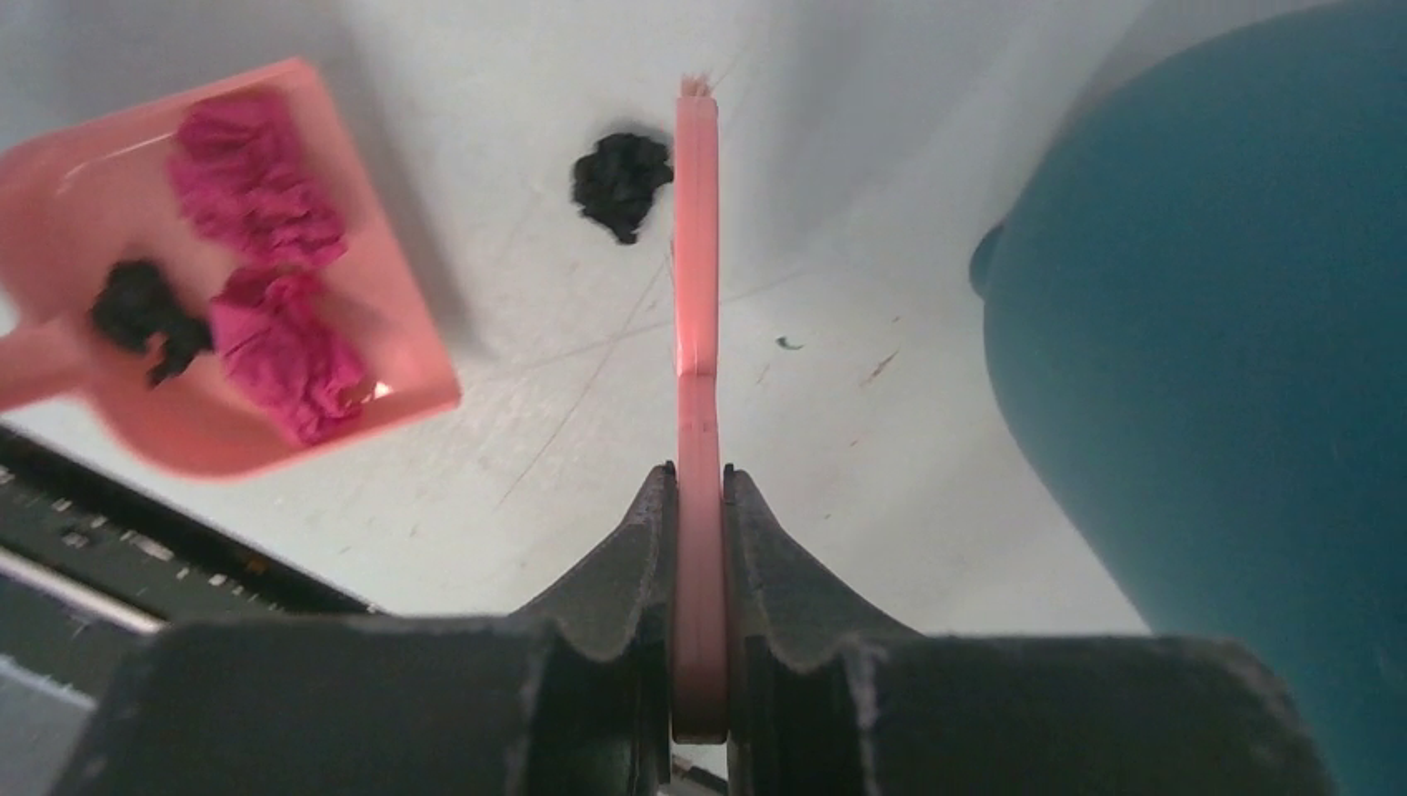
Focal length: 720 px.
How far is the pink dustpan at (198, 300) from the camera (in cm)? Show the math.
Actual size ≈ 14.5 cm
Edges: (139, 108), (252, 472)
Size in the image = √((252 − 139)² + (472 − 108)²) = 381 px
Distance = focal length × actual size / size in the image = 720 × 14.5 / 381 = 27.4 cm
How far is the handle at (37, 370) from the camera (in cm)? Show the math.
Actual size ≈ 2.8 cm
Edges: (25, 325), (46, 398)
Size in the image = √((46 − 25)² + (398 − 325)²) = 76 px
Distance = focal length × actual size / size in the image = 720 × 2.8 / 76 = 26.5 cm
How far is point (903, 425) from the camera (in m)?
0.353
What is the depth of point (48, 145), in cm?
25.3
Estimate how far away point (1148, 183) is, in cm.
21.1
